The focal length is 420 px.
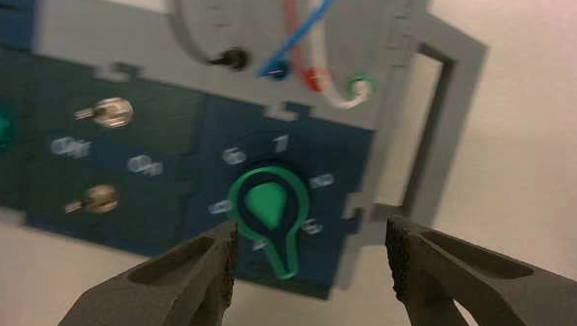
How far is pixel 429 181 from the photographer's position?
252 millimetres

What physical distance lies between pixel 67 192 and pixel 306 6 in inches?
7.13

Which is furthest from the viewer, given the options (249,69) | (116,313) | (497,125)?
(497,125)

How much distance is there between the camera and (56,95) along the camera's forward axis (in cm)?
24.2

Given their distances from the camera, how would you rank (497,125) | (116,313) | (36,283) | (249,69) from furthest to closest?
1. (36,283)
2. (497,125)
3. (249,69)
4. (116,313)

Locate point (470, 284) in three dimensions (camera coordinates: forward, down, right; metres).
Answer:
(0.087, 0.026, 0.038)

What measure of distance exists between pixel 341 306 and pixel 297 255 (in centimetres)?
12.3

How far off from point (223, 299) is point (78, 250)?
11.45 inches

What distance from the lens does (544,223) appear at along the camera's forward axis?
1.071 feet

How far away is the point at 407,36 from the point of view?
229 millimetres

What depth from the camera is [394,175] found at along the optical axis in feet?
1.071

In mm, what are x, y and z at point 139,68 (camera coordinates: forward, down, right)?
(237, -54, -85)

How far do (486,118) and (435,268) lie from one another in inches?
9.72

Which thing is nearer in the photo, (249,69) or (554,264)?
(249,69)

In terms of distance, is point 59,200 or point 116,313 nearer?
point 116,313

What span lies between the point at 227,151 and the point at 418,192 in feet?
0.387

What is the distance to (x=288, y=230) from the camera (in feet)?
0.806

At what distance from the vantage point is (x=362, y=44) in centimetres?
23.0

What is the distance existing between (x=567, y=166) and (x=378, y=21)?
0.666 feet

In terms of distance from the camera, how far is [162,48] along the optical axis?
234 mm

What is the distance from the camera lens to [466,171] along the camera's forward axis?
0.322 m

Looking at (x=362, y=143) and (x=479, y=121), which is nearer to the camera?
(x=362, y=143)

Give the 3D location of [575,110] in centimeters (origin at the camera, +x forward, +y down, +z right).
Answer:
(30.8, -3.9, 21.4)
